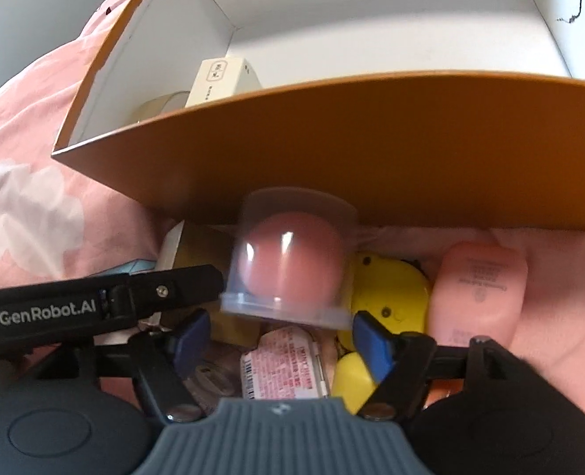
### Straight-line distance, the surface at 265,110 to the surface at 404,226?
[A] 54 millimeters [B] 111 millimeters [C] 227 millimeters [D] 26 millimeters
B

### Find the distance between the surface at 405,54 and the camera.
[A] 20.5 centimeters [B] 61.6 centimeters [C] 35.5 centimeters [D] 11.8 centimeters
A

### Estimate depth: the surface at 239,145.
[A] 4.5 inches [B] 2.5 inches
A

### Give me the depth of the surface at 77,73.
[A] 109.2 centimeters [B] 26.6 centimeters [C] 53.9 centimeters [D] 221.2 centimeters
B

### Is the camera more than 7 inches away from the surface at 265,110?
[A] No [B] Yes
A

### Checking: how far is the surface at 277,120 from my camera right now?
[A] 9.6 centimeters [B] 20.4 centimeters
A

